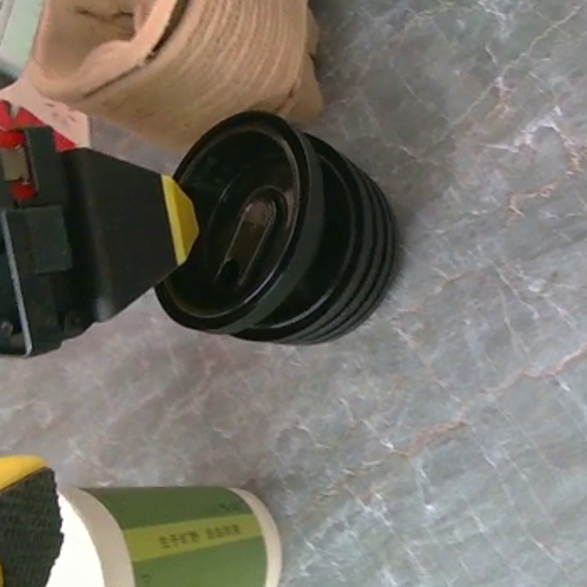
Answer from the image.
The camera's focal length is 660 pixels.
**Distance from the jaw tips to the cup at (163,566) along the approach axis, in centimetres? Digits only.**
9.4

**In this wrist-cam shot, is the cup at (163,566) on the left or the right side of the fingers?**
left

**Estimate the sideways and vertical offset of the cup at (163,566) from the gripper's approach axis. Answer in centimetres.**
left: 8.0, then down: 13.9

